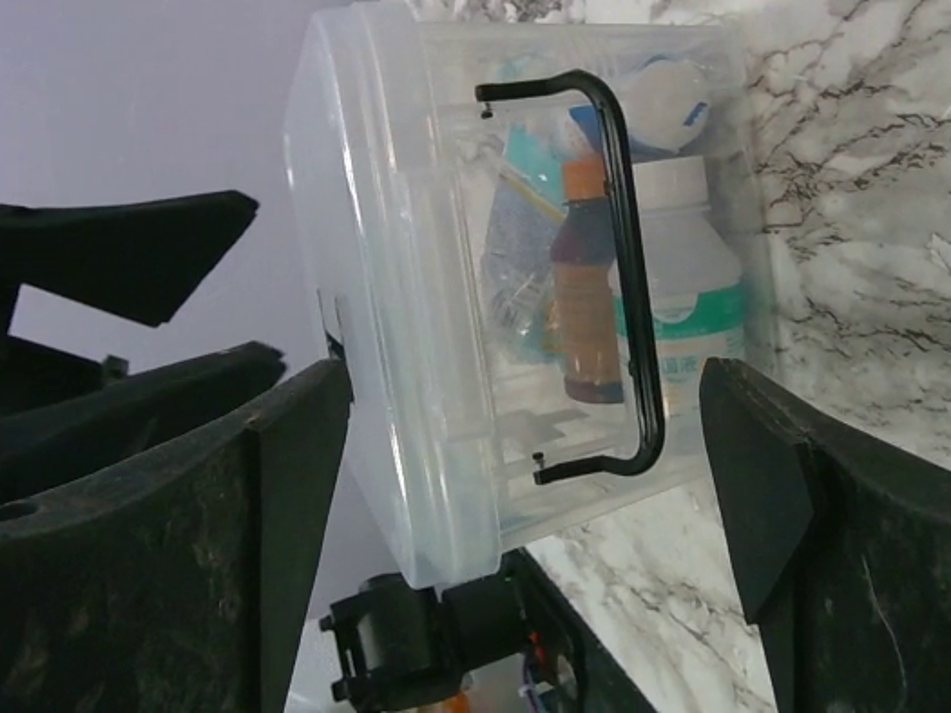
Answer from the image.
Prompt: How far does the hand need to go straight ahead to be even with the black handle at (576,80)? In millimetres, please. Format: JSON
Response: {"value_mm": 75}

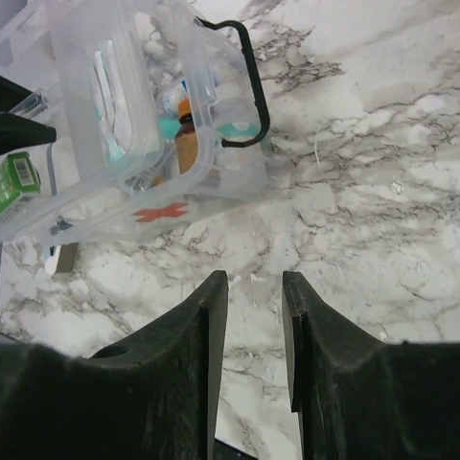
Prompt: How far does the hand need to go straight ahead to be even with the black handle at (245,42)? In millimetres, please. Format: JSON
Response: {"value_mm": 229}

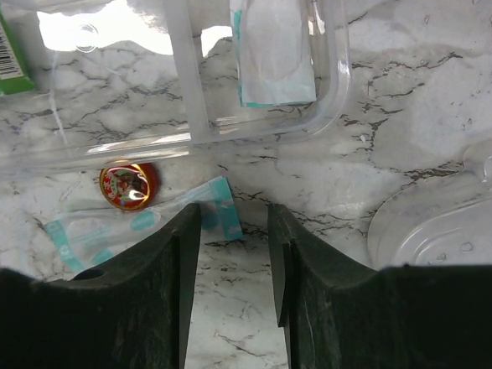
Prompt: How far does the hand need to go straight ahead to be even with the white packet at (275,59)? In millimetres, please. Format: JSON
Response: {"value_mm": 37}

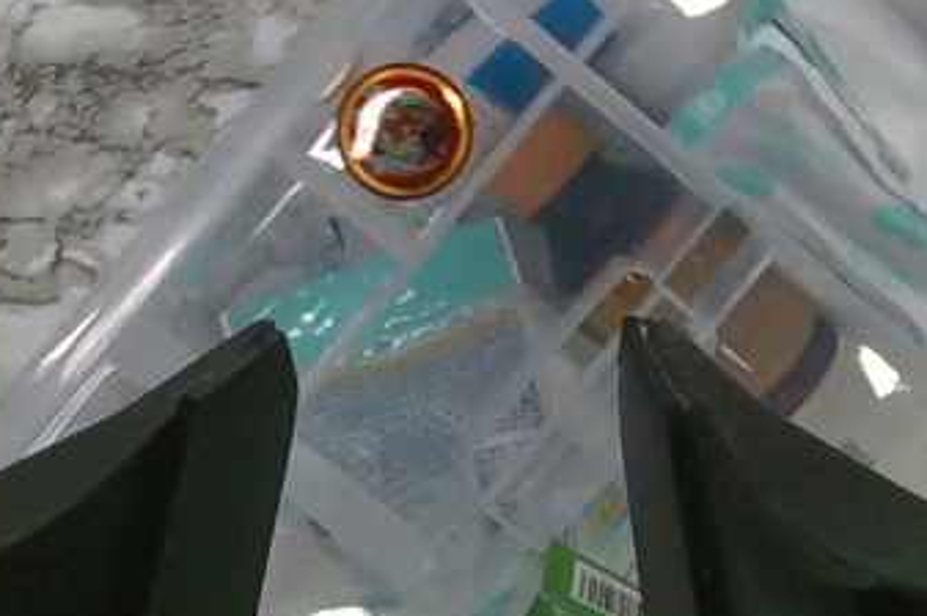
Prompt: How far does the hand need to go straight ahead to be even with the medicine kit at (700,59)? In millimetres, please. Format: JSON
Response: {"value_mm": 66}

